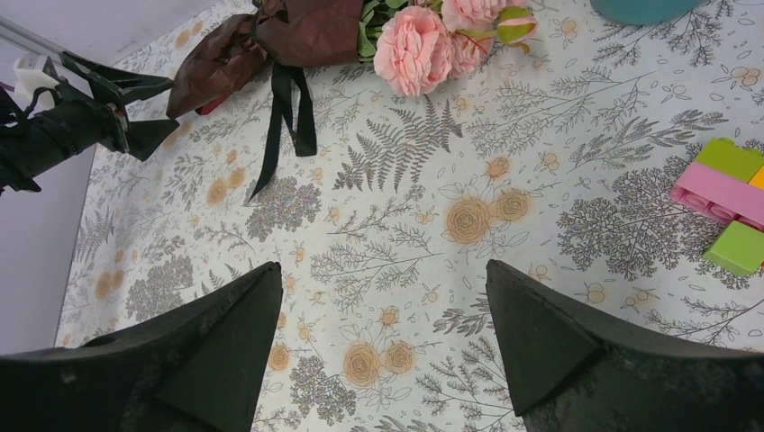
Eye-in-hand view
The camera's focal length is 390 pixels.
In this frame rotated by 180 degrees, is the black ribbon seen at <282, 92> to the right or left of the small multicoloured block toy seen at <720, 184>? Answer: Right
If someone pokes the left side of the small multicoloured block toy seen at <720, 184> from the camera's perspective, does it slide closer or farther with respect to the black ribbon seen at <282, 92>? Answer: Farther
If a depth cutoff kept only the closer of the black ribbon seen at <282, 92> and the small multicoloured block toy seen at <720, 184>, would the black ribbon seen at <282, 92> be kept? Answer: No
